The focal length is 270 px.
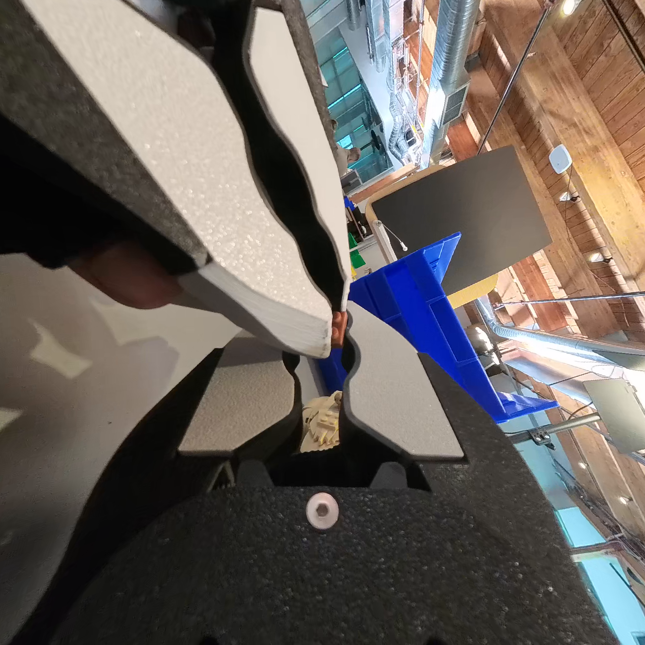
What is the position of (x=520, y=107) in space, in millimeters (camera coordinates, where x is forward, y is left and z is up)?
(3669, -2690, 2918)

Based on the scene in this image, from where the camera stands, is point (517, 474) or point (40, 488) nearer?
point (517, 474)

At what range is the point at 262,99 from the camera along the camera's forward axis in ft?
0.222

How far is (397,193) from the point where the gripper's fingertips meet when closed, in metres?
0.626

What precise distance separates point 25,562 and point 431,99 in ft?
18.066

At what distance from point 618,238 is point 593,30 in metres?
1.862

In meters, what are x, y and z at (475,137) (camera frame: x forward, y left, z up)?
(4.812, -2.721, 3.289)

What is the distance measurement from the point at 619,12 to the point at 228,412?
13.284 ft

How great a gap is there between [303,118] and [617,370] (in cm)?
448.8

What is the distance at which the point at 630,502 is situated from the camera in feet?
15.336

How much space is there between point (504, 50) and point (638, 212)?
2.216m

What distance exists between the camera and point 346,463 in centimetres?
9.7

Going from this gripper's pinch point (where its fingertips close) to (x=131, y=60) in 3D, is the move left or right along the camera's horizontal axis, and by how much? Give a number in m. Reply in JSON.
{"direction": "left", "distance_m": 0.031}

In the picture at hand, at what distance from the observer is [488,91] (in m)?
4.018

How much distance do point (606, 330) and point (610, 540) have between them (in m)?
4.350

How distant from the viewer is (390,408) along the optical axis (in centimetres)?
7.5

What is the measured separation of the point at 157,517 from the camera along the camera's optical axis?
0.169ft

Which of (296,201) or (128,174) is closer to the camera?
(128,174)

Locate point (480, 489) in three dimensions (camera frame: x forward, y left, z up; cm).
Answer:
(5.7, -3.4, -3.6)

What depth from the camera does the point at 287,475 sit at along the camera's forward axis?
10.4 cm

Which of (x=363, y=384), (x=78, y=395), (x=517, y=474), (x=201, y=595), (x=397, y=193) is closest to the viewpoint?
(x=201, y=595)

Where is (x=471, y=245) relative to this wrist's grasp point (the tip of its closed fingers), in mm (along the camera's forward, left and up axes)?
(522, -367, 180)

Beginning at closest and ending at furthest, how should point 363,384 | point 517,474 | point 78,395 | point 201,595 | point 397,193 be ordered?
point 201,595 < point 517,474 < point 363,384 < point 78,395 < point 397,193

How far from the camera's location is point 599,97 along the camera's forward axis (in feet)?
8.598

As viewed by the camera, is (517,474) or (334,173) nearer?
(517,474)

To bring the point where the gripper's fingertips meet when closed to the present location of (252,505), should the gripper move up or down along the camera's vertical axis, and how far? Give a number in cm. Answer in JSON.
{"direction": "down", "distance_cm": 4.2}

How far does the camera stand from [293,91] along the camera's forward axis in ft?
0.252
